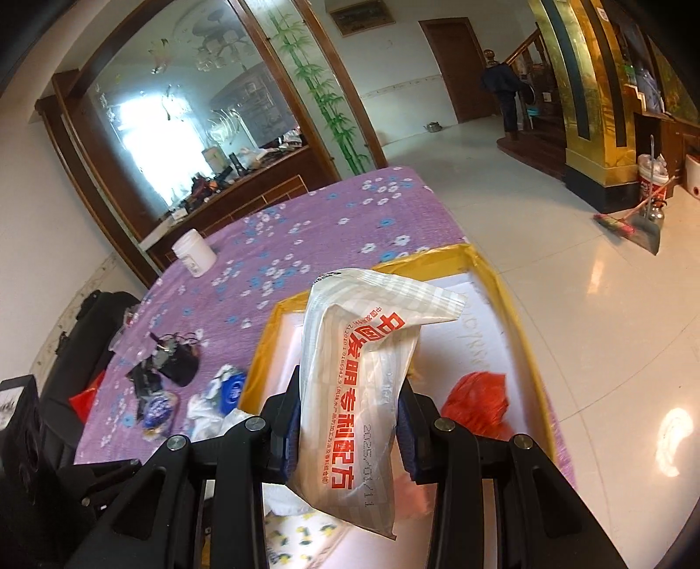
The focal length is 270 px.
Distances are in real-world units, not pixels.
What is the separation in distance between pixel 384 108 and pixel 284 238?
4.220m

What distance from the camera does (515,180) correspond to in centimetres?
175.3

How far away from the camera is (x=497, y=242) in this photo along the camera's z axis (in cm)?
137.6

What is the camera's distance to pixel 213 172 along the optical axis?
49.29 inches

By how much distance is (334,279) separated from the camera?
0.109 m

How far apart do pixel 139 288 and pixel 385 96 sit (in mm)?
4218

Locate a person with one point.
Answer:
[504, 94]

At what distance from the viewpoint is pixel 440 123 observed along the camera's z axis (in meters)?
3.601

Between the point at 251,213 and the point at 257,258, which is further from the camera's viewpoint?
the point at 251,213

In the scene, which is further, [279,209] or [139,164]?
[139,164]

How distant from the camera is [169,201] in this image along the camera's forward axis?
1.409 m

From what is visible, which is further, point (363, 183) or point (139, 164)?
point (139, 164)

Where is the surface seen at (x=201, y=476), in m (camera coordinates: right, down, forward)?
(-0.044, 0.054, 0.061)

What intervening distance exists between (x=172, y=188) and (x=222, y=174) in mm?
486

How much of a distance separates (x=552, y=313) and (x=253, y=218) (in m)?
1.233

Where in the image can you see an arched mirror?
(184, 122)

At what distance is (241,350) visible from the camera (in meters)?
0.345

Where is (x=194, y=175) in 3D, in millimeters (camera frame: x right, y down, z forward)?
(-879, -741, 1264)

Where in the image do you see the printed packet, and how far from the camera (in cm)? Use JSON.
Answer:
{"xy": [362, 384], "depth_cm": 9.5}

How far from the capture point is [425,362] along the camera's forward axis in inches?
8.41

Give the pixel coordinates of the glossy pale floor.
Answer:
(612, 328)

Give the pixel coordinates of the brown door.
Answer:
(450, 70)
